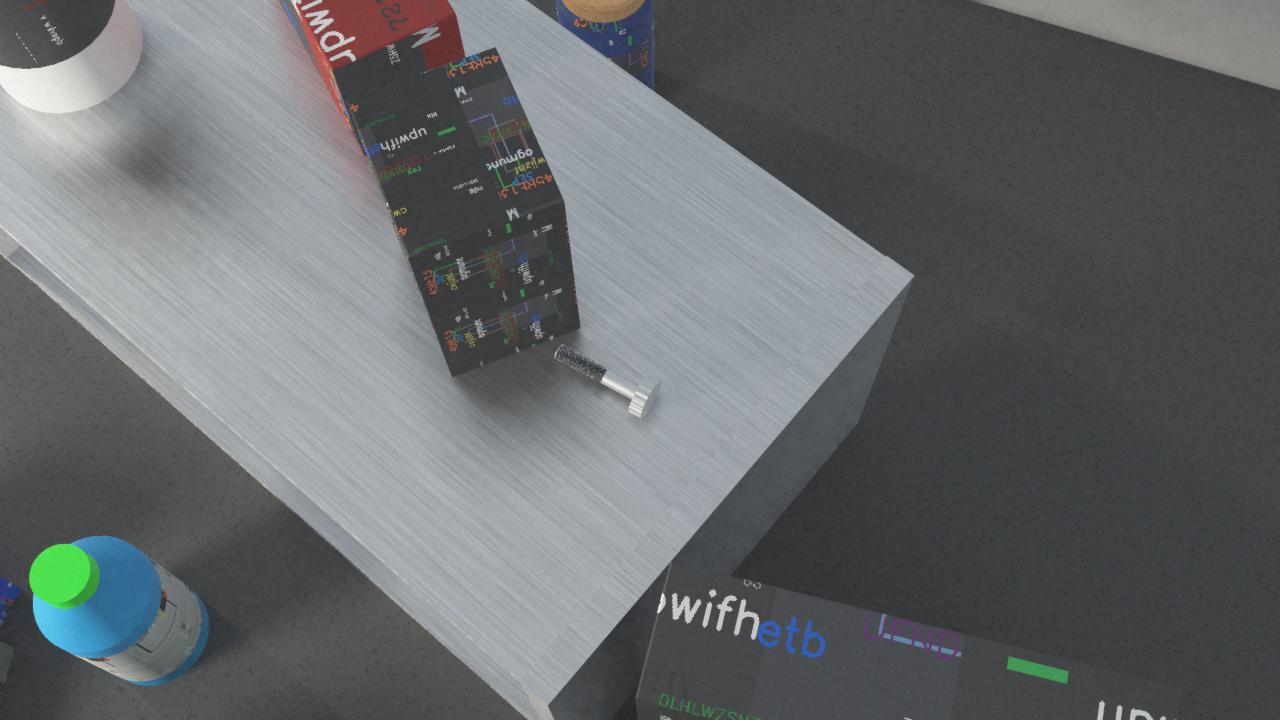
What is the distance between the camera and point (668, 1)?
39.44 inches

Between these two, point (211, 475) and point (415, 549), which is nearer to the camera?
point (415, 549)

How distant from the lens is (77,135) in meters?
0.722

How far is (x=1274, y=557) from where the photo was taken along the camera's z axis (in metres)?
0.846

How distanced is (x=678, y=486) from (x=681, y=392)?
4.6 cm

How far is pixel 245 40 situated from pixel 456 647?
0.354 meters

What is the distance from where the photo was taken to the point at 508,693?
80.5 cm

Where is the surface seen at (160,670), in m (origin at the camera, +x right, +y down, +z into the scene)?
(-0.270, 0.175, 0.801)

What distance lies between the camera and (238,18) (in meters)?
0.748

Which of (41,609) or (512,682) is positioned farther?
(512,682)

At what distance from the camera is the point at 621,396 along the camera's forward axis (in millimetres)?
665

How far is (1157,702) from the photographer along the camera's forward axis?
539 mm

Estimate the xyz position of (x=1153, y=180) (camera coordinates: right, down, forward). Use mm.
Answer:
(340, -119, 943)

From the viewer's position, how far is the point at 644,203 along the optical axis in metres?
0.703

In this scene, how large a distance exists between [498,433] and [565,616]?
9.1 centimetres

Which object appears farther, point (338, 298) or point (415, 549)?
point (338, 298)

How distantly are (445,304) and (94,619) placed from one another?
0.909 ft

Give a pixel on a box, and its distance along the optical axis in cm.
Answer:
(472, 208), 55.9 cm
